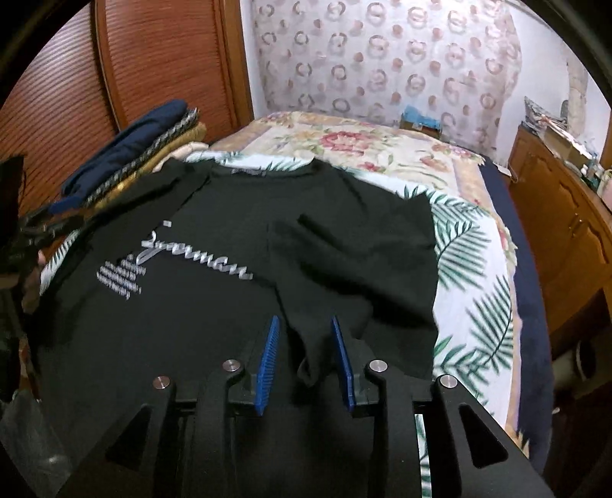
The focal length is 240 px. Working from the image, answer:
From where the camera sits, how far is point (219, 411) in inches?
2.18

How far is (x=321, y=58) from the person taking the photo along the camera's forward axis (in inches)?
56.18

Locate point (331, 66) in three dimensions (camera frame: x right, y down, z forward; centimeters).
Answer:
(22.2, -160.8, 146.0)

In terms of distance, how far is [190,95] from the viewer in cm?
84.0

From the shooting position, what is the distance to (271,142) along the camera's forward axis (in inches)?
40.08

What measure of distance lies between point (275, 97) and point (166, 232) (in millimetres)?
2224

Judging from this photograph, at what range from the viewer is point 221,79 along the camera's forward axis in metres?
0.963

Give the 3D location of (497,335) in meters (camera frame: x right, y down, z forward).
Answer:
(0.174, 0.068, 0.152)

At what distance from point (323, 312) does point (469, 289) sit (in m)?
0.146

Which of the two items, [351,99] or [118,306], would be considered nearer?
[118,306]

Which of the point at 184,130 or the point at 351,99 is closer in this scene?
the point at 184,130

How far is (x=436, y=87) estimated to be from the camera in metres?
1.246

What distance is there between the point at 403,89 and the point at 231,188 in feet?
6.213

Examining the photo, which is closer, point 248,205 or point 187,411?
point 187,411

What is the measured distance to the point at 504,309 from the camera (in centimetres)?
16.5

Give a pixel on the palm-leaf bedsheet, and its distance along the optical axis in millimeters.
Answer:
[475, 269], 198 millimeters

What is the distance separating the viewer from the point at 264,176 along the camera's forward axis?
1.008 feet

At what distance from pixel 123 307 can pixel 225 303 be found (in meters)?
0.118
